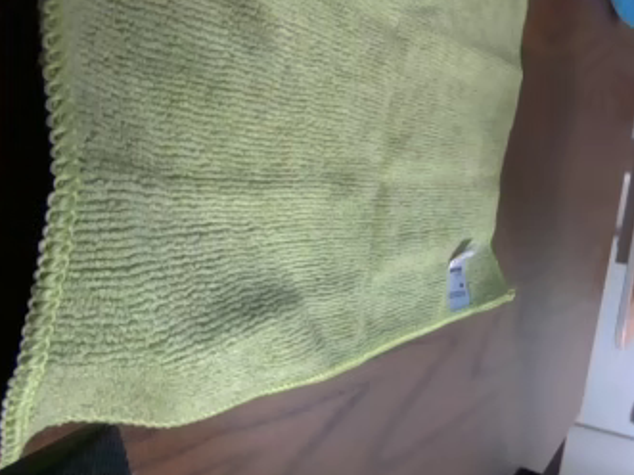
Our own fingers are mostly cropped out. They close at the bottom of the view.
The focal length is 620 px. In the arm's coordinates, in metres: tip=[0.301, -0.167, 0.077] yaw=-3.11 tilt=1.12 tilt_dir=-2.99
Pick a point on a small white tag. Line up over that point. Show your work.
Small white tag: at (458, 282)
Spot straight below the gripper: (97, 352)
Error right in the picture ≈ 0.226 m
Error up in the picture ≈ -0.076 m, ignoring height (the point only appears above the landing spot because of the viewpoint)
Picture right, in the arm's axes = (cos(yaw), sin(yaw)) = (cos(-3.11), sin(-3.11)) = (-1.000, -0.032)
Picture up, in the arm's axes = (-sin(yaw), cos(yaw)) = (0.032, -1.000)
Move = error right × picture right + error up × picture up = 0.226 × (-1.000, -0.032) + (-0.076) × (0.032, -1.000) = (-0.228, 0.069) m
New position = tip + move = (0.301, -0.167) + (-0.228, 0.069) = (0.073, -0.098) m
Length of the move = √((-0.228)² + 0.069²) = 0.238 m
Already lined up (within 0.02 m)? 0.238 ≥ 0.02, so no
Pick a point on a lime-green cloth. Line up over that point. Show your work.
Lime-green cloth: at (282, 23)
Spot straight below the gripper: (97, 352)
Error right in the picture ≈ 0.083 m
Error up in the picture ≈ 0.060 m
Picture right, in the arm's axes = (cos(yaw), sin(yaw)) = (cos(-3.11), sin(-3.11)) = (-1.000, -0.032)
Picture up, in the arm's axes = (-sin(yaw), cos(yaw)) = (0.032, -1.000)
Move = error right × picture right + error up × picture up = 0.083 × (-1.000, -0.032) + 0.060 × (0.032, -1.000) = (-0.081, -0.063) m
New position = tip + move = (0.301, -0.167) + (-0.081, -0.063) = (0.220, -0.230) m
Length of the move = √((-0.081)² + (-0.063)²) = 0.103 m
Already lined up (within 0.02 m)? 0.103 ≥ 0.02, so no
